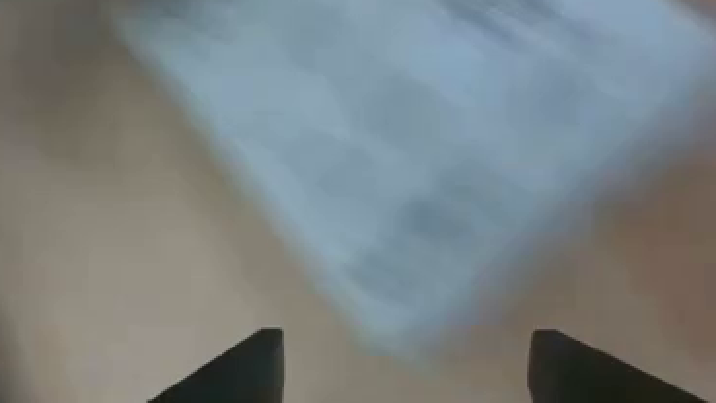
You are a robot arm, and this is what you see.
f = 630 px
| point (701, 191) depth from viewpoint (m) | 0.124 |
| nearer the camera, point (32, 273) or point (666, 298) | point (666, 298) |
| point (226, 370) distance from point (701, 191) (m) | 0.098 |
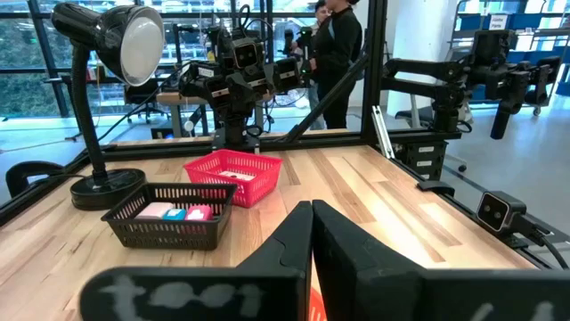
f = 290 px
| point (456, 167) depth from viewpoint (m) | 2.974 |
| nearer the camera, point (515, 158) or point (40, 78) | point (515, 158) |
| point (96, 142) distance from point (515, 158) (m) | 3.841 |
